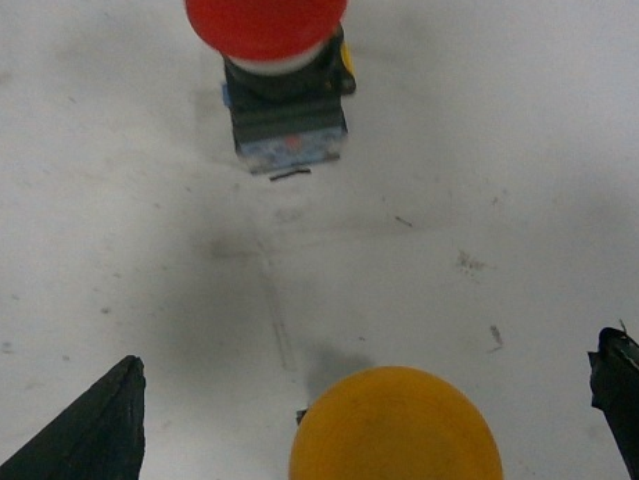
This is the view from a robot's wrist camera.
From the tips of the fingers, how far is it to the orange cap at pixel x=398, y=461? About 0.020 metres
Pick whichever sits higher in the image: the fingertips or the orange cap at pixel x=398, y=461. The fingertips
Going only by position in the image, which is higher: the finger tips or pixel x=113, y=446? The finger tips
